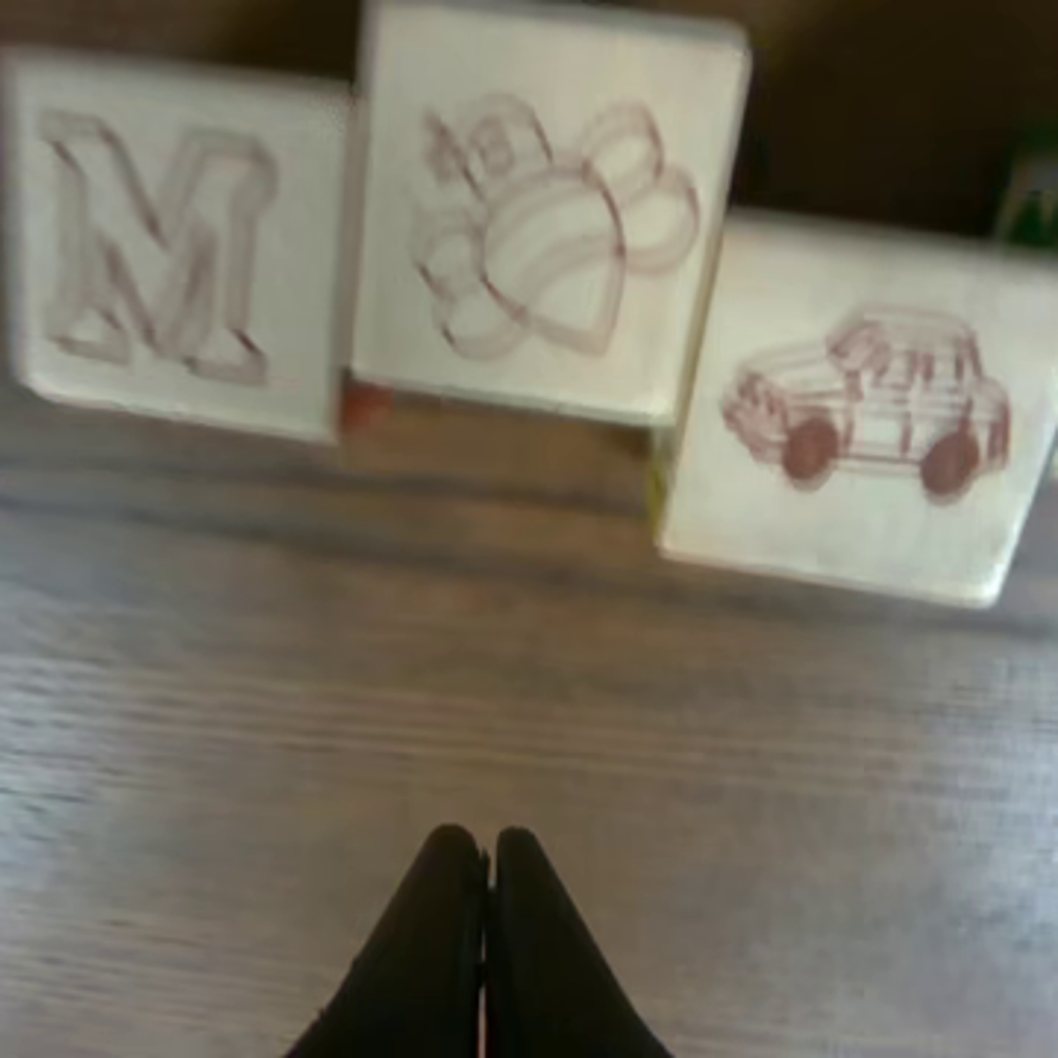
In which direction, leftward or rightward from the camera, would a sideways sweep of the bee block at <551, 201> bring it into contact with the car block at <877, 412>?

rightward

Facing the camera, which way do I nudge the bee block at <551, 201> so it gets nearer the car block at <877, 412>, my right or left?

left

